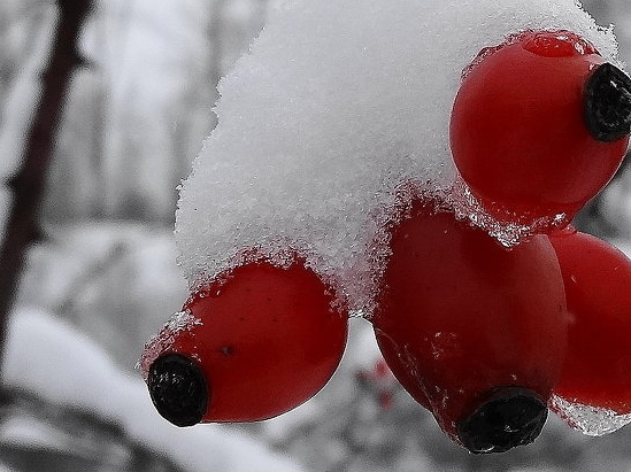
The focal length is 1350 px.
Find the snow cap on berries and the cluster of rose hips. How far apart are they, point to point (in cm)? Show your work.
Snow cap on berries: at (355, 101), depth ≈ 9.6 cm
Cluster of rose hips: at (466, 279), depth ≈ 9.1 cm
Offset across the image ≈ 1.4 cm
Depth offset = 9.6 - 9.1 = 0.5 cm
Straight-line distance = sqrt(offset across the image^2 + depth offset^2) = sqrt(1.4^2 + 0.5^2) = 1.5 cm
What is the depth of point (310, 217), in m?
0.095
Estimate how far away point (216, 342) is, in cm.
9.2
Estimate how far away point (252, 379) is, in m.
0.092
